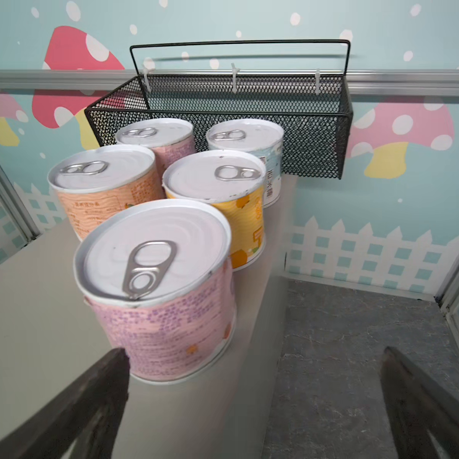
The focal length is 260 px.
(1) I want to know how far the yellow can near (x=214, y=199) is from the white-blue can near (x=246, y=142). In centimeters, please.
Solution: 9.3 cm
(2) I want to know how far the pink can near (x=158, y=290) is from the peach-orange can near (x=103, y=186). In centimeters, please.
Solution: 10.1 cm
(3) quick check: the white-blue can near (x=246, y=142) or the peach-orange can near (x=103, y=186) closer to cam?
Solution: the peach-orange can
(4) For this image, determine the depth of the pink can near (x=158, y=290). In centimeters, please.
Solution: 10.8 cm
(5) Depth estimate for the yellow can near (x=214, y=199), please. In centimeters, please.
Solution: 16.2 cm
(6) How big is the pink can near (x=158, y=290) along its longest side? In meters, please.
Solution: 0.095 m
